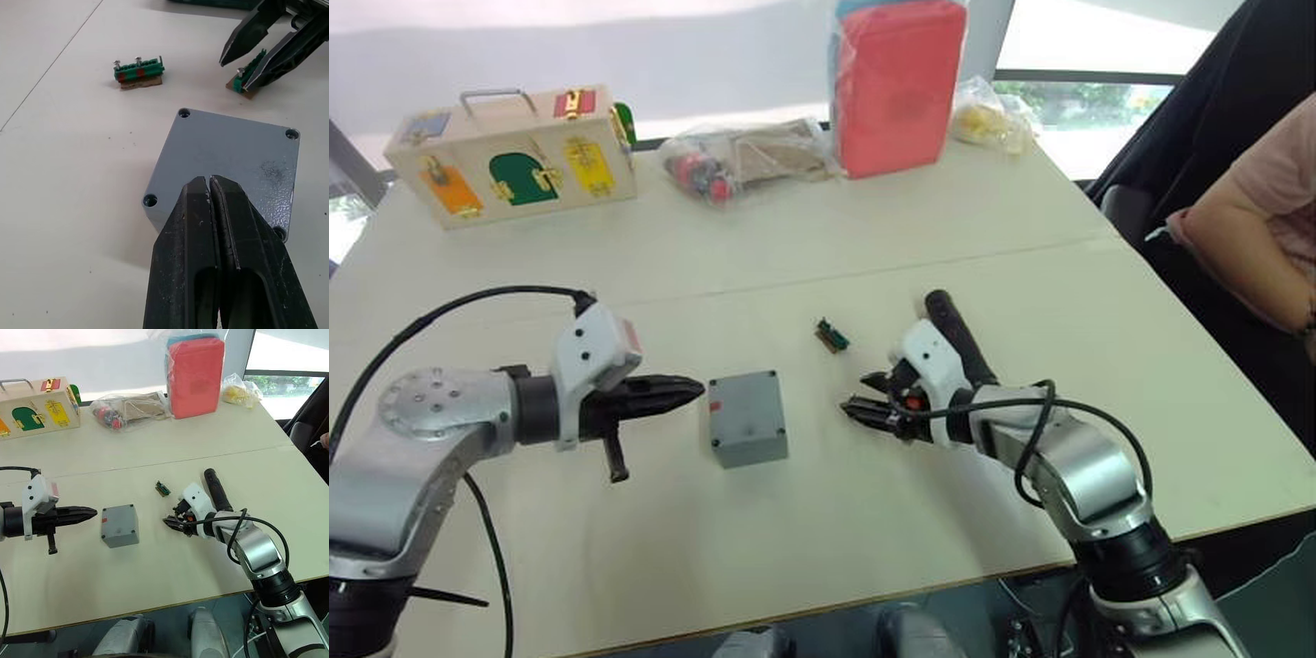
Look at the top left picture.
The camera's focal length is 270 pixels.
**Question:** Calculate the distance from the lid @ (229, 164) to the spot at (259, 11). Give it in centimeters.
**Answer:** 15.6 cm

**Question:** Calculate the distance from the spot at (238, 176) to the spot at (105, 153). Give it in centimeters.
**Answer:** 13.0 cm

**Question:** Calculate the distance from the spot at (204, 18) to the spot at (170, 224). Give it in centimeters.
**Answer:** 31.6 cm

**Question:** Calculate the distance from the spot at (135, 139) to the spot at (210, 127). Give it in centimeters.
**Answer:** 9.4 cm

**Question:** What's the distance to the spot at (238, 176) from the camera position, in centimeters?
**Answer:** 14.3 cm

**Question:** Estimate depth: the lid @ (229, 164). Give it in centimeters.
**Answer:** 14.6 cm

